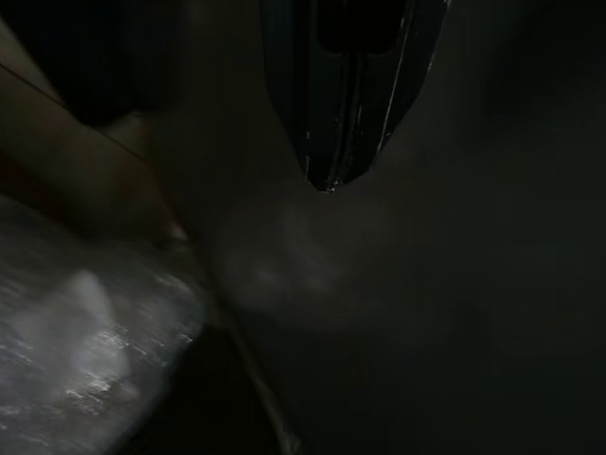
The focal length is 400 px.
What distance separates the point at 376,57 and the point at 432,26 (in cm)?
1.0

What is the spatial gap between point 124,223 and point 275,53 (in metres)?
0.895

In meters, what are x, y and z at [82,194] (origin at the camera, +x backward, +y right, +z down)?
(-0.843, -0.472, -0.071)

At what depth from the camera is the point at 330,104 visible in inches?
3.04

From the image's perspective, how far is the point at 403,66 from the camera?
0.072 meters

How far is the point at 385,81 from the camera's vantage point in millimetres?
74

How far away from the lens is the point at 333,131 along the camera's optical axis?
0.083 m

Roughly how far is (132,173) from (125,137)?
0.075m

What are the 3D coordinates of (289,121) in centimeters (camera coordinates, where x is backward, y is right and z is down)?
(-8.1, -0.3, -2.2)

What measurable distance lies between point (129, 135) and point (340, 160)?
0.848m

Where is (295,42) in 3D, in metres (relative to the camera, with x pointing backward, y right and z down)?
(-0.068, -0.001, -0.032)

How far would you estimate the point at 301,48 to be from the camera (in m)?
0.069

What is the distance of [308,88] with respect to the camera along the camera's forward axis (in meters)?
0.075

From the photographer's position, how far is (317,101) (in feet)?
0.252

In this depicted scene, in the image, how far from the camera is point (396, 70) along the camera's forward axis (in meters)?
0.072

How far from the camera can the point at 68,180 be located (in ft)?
2.719
